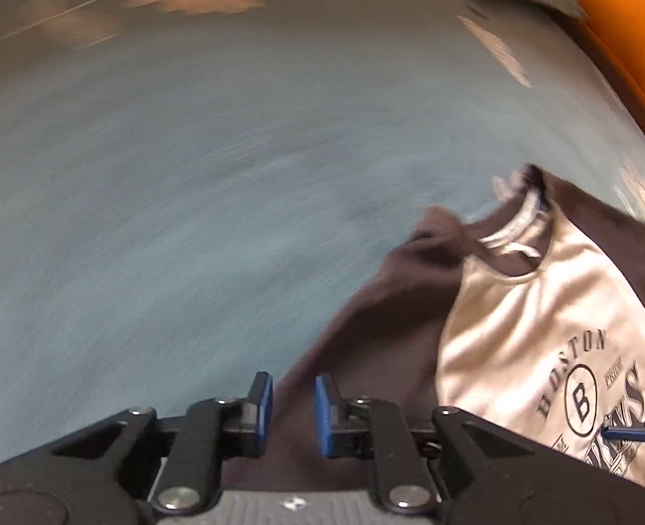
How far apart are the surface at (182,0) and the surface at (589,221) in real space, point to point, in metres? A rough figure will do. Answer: 0.46 metres.
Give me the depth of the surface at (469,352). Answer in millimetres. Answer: 230 millimetres.
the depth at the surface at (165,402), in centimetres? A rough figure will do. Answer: 16 centimetres.
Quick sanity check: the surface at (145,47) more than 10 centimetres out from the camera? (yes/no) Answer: Yes.
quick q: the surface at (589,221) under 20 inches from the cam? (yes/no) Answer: Yes.
